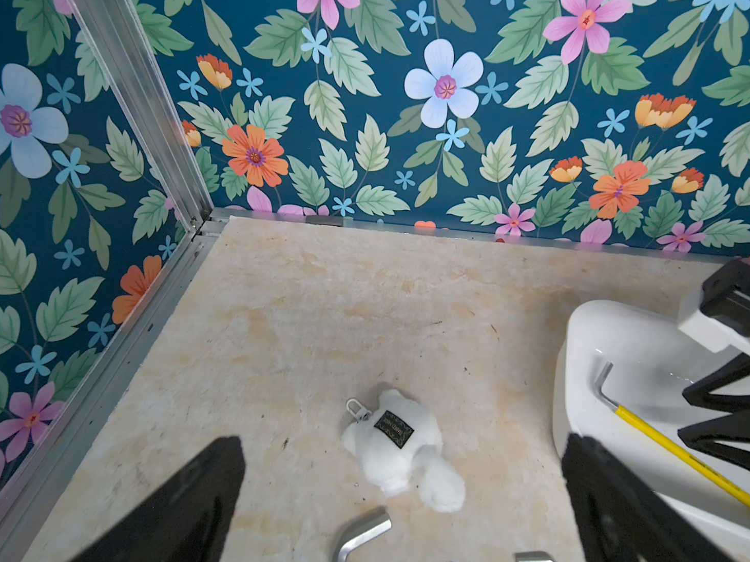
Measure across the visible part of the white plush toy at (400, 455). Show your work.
True size ≈ 6.7 cm
Opposite edges: (363, 473), (442, 437)
Apparent size = √((442 − 363)² + (473 − 437)²) = 87 px
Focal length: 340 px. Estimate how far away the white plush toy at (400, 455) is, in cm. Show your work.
Depth = focal length × true size / apparent size = 340 × 6.7 / 87 = 26.2 cm
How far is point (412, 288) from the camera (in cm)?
43.2
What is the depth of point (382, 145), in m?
0.443
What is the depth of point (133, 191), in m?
0.426
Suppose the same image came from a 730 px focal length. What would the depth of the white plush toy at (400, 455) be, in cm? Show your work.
Depth = focal length × true size / apparent size = 730 × 6.7 / 87 = 56.2 cm
